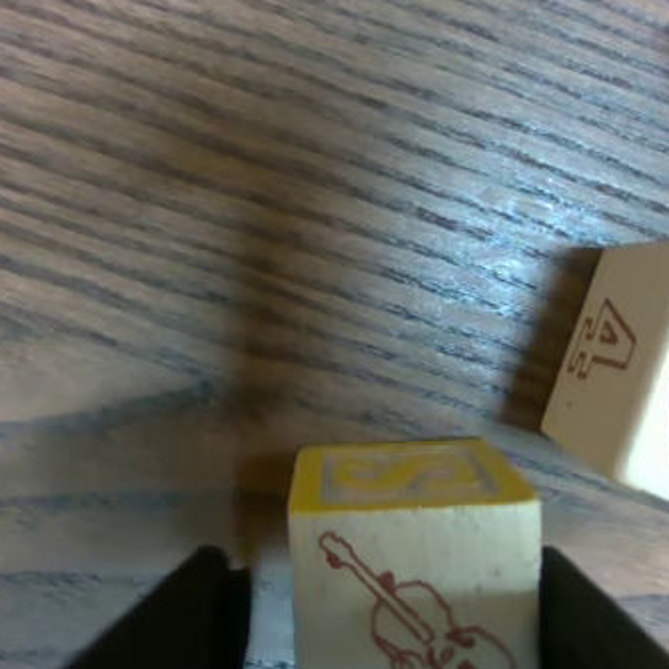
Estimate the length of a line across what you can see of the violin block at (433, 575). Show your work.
Physical span ≈ 2.9 cm
Edge pixels: (292, 575), (540, 575)
Span in pixels = 540 − 292 = 248 px
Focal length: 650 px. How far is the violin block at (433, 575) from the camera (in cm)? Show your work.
Distance from the camera = focal length × physical span ÷ span in pixels = 650 × 2.9 ÷ 248 = 7.6 cm
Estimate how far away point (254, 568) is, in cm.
10.7
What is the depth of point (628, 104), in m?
0.100
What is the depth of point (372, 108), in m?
0.099
